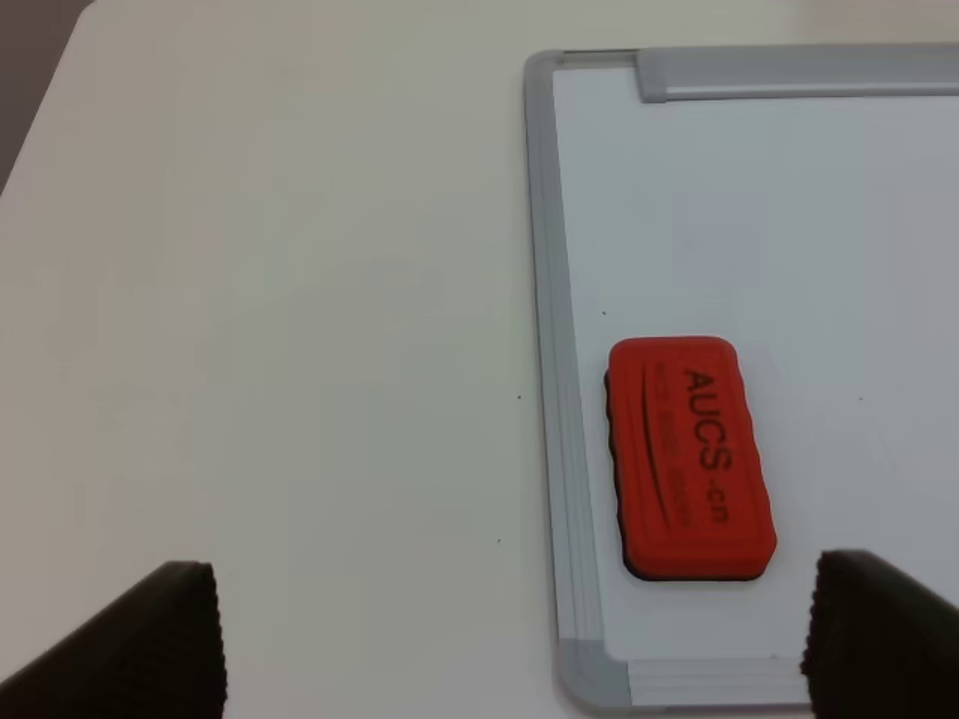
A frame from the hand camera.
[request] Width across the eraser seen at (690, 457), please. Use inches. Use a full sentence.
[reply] The true width of the eraser seen at (690, 457) is 2.2 in.
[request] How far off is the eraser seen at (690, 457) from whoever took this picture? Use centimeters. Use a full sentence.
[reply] The eraser seen at (690, 457) lies at roughly 35.8 cm from the camera.
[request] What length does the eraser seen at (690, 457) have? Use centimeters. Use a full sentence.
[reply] The object referred to as the eraser seen at (690, 457) is roughly 10.5 cm long.
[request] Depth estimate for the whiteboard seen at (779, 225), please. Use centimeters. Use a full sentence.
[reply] The whiteboard seen at (779, 225) sits 47.5 cm from the camera.
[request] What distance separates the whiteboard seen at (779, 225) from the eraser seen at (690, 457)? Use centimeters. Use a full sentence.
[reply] A straight line from the whiteboard seen at (779, 225) to the eraser seen at (690, 457) would be 17.6 cm long.
